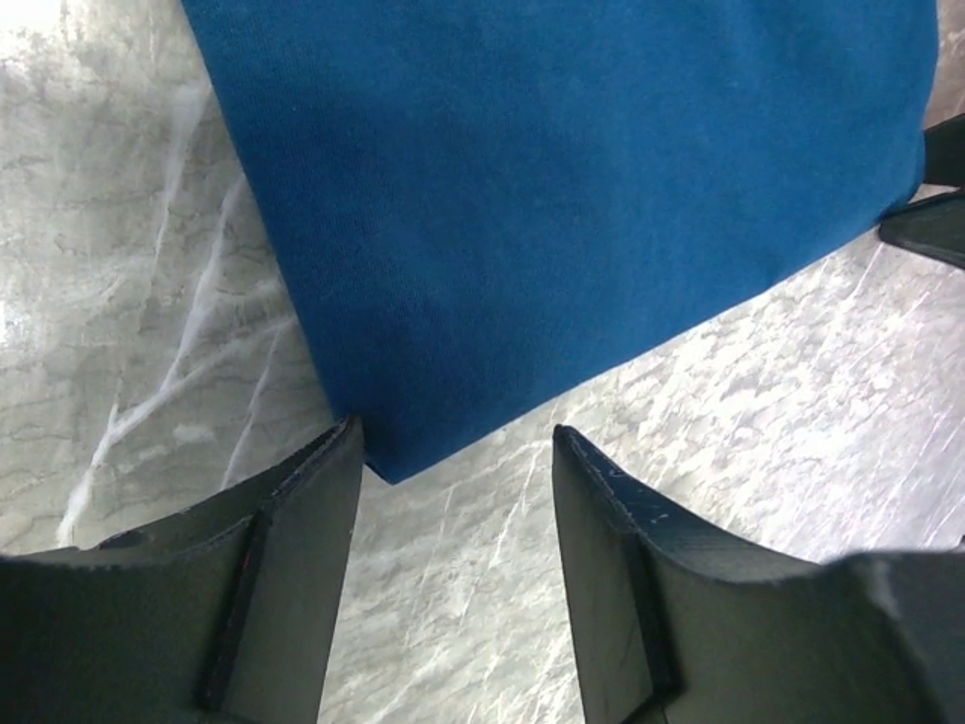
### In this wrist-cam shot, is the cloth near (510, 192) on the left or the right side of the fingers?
right

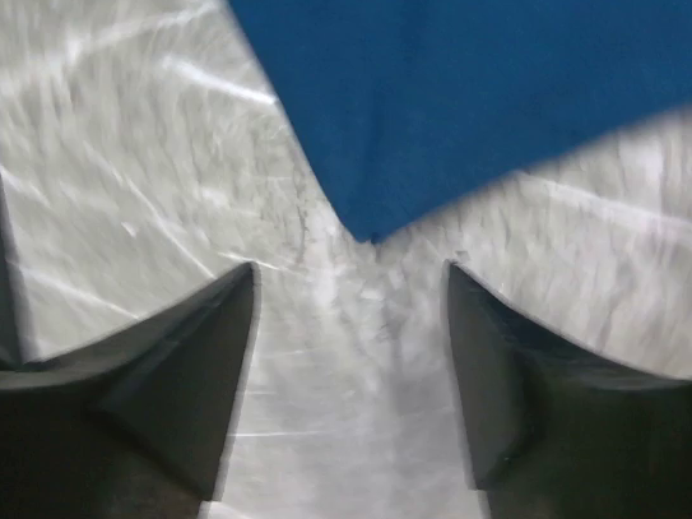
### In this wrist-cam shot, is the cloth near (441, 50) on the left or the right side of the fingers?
right

